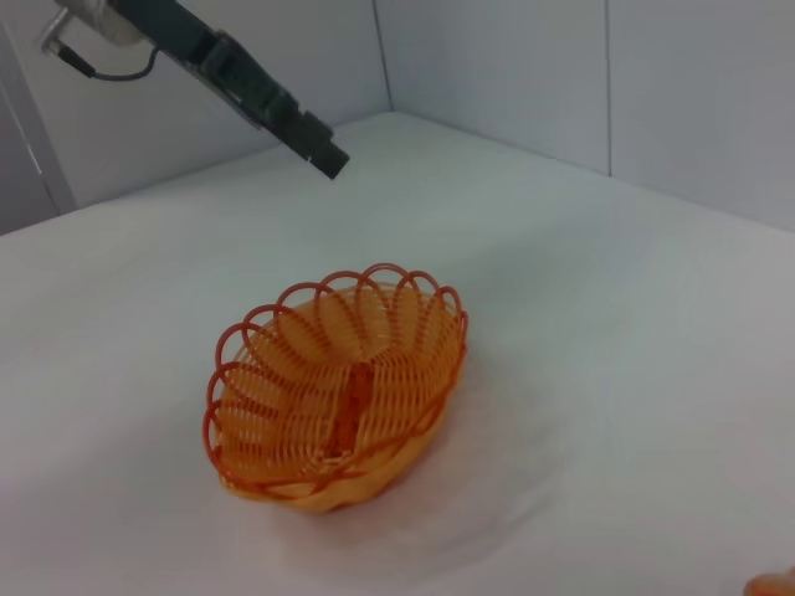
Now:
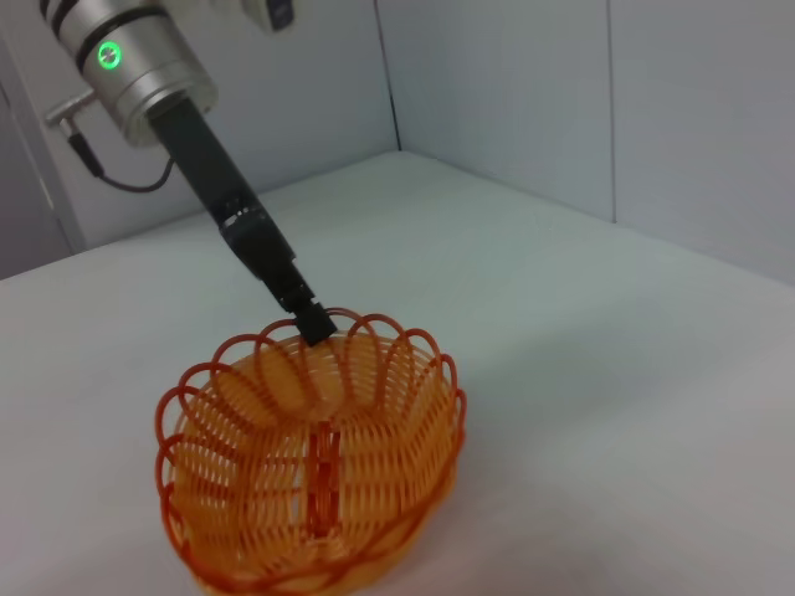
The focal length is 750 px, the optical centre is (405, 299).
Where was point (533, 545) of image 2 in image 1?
[533, 477]
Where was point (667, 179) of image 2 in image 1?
[663, 129]
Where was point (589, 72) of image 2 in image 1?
[585, 22]
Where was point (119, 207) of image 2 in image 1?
[110, 167]
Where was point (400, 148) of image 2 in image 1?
[392, 108]
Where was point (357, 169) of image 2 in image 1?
[349, 130]
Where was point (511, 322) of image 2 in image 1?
[507, 271]
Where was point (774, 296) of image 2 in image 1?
[769, 242]
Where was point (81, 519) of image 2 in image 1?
[81, 463]
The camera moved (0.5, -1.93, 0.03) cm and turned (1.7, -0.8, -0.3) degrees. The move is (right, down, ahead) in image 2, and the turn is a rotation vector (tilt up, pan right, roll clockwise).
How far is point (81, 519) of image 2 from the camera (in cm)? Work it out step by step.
In image 1: (81, 463)
Lens distortion: small
Corrected for the turn = (81, 463) rotated by (-1.7, 0.8, 0.3) degrees = (90, 484)
Disparity in y = 484 − 519 = -35 px
Pixels from centre = 484 − 299 = 185 px
Depth = (focal length × move down − pixels from centre × move ahead) ÷ disparity = (750 × (-1.93) − 185 × 0.03) ÷ (-35) = (-1447.5 − 5.55) ÷ (-35) = -1453.05 ÷ (-35) = 41.5 cm
